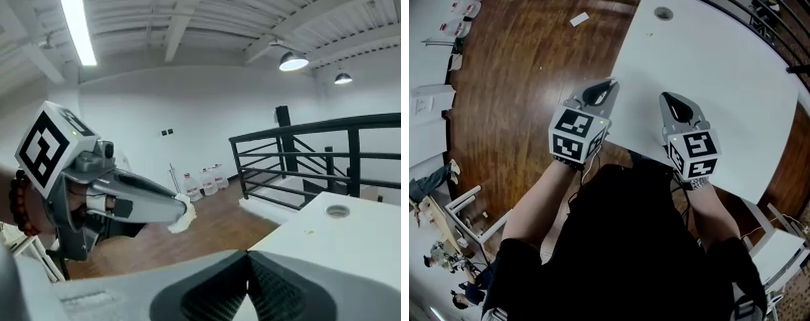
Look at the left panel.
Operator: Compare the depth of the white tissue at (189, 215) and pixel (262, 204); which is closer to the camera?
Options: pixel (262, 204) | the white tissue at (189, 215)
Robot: the white tissue at (189, 215)
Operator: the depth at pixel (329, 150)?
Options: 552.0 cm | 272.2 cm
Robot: 272.2 cm
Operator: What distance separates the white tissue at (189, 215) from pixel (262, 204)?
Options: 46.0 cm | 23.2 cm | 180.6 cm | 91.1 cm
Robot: 180.6 cm
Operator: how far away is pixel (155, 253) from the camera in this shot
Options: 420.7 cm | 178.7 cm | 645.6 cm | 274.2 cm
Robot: 178.7 cm
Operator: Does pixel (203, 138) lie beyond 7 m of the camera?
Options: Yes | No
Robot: No
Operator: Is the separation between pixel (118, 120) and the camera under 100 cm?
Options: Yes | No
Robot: No
